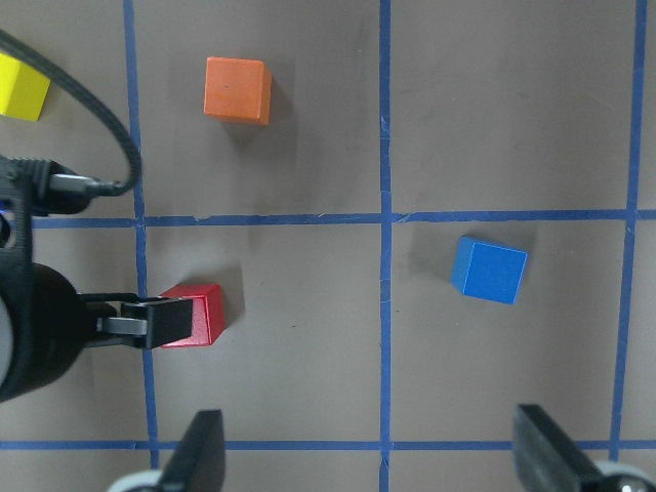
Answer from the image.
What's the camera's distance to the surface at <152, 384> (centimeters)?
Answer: Close to 50.0 centimeters.
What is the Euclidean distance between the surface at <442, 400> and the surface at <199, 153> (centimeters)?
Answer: 35.0 centimeters
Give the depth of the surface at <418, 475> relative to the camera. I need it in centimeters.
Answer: I'd say 50.3 centimeters.
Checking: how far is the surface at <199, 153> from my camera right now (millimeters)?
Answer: 468 millimeters, roughly.
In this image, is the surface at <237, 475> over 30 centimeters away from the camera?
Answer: yes
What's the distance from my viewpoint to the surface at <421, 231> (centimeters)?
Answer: Estimated at 47.0 centimeters.
